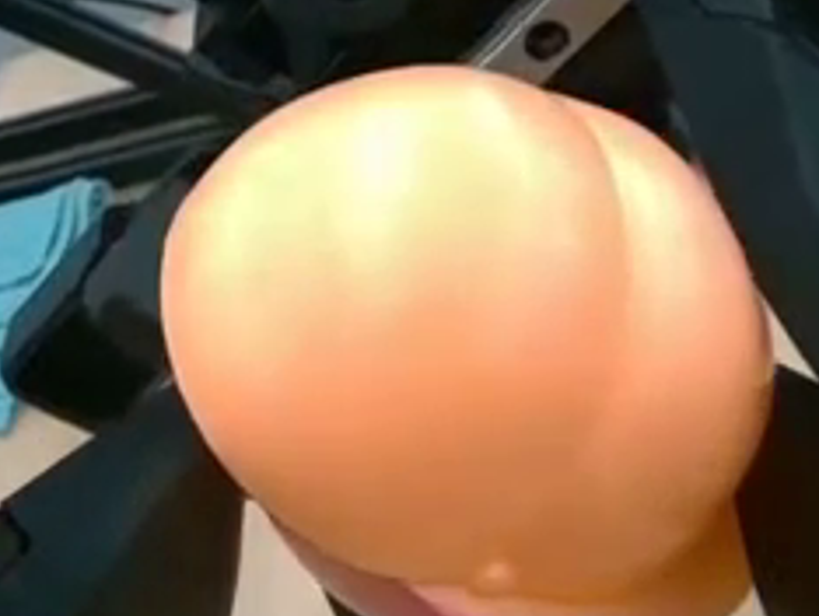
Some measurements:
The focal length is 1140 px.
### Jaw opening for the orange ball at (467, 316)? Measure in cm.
roughly 4.9 cm

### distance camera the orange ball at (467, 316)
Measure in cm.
roughly 7.9 cm

